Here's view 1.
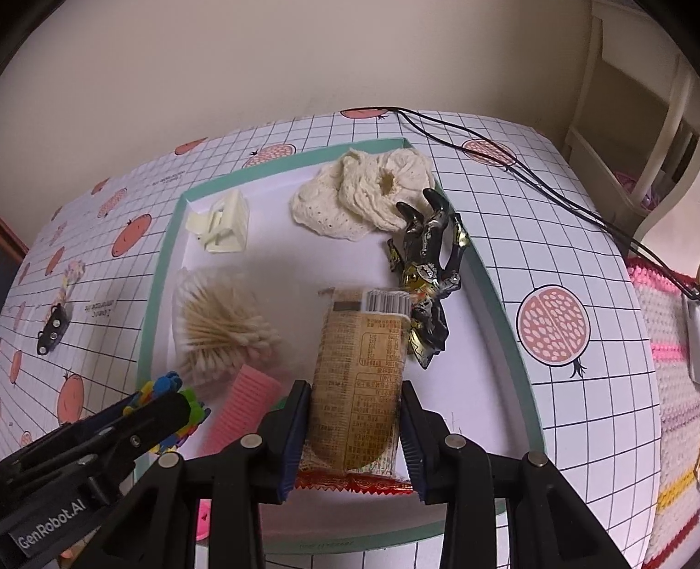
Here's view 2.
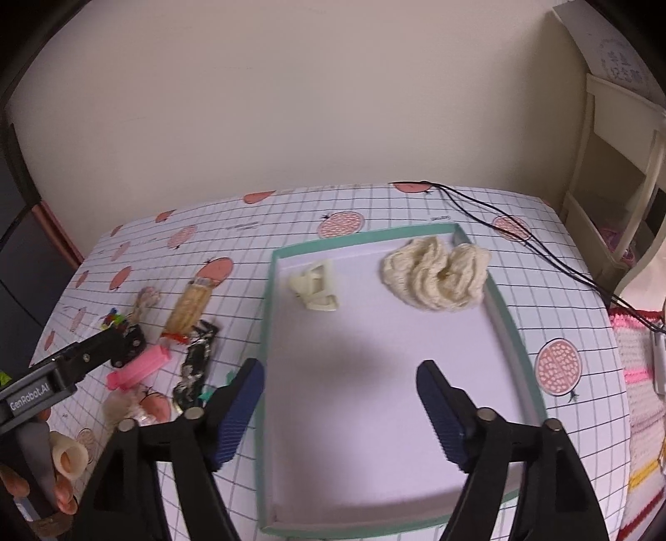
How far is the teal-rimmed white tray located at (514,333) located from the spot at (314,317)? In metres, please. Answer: 0.198
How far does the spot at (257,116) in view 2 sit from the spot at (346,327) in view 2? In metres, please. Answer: 0.415
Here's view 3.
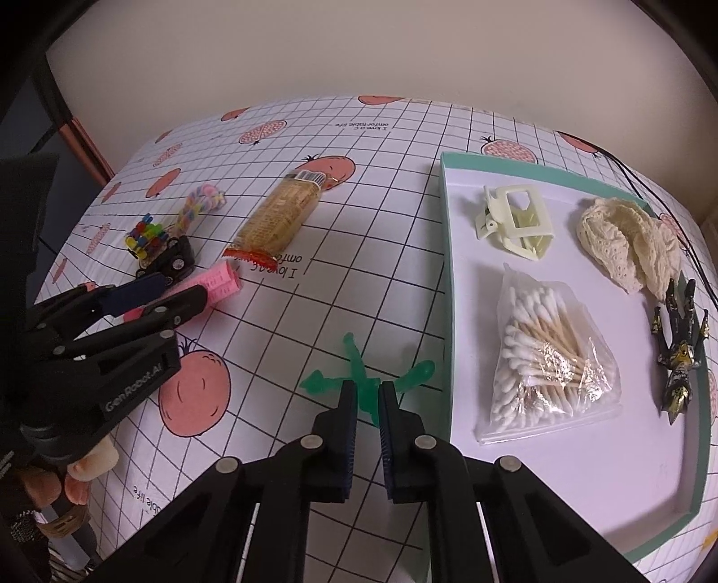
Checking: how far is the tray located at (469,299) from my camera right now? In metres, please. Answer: 0.159
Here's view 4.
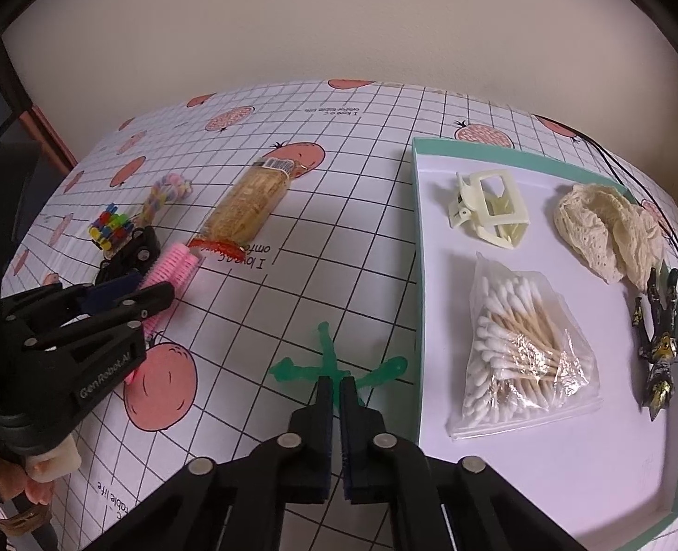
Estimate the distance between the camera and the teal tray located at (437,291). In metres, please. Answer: 0.161
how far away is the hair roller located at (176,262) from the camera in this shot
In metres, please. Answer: 0.175
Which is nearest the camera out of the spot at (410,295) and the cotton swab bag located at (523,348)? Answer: cotton swab bag located at (523,348)
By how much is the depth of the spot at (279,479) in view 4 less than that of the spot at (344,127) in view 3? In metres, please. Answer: 0.214
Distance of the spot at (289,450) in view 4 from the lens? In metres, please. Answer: 0.072
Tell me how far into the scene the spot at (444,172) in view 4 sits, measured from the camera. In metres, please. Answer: 0.211
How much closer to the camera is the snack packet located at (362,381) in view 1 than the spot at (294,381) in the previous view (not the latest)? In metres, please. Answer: 0.051
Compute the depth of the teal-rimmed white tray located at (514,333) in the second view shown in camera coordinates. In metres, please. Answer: 0.189
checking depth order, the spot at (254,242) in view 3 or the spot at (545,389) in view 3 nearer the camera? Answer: spot at (545,389) in view 3
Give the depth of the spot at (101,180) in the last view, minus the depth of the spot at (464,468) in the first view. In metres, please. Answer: 0.290
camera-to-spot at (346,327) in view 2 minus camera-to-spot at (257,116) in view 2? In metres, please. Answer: -0.124
